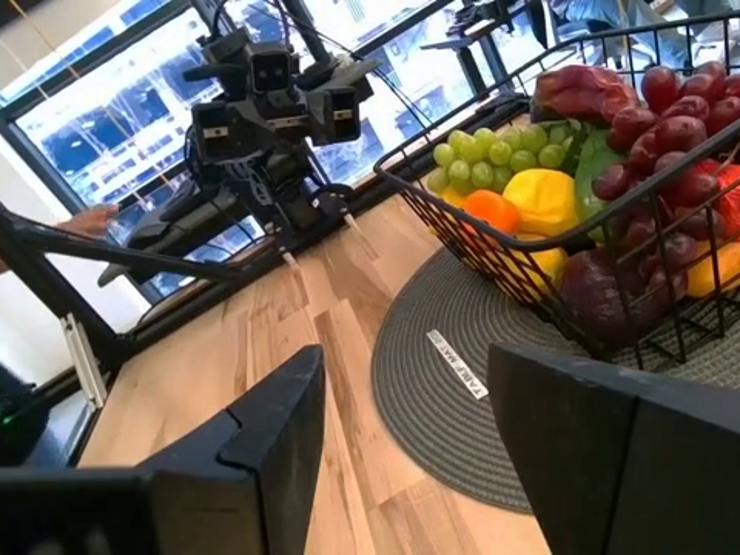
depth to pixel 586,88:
33.5 cm
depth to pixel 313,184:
78.4 cm
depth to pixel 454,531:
26.7 cm
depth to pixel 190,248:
108.5 cm
